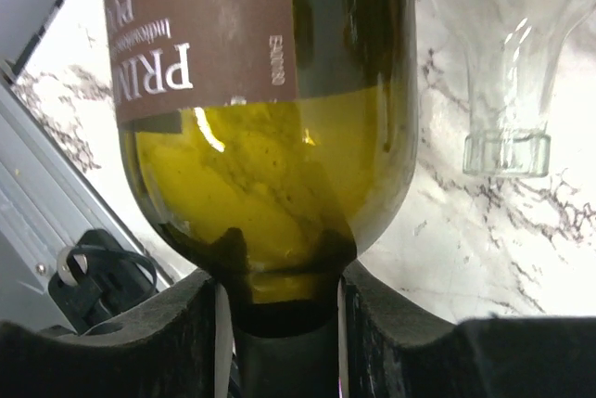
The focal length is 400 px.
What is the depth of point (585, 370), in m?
0.032
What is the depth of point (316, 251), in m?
0.099
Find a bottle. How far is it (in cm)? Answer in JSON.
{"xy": [264, 61], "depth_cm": 8.3}
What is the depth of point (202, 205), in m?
0.092
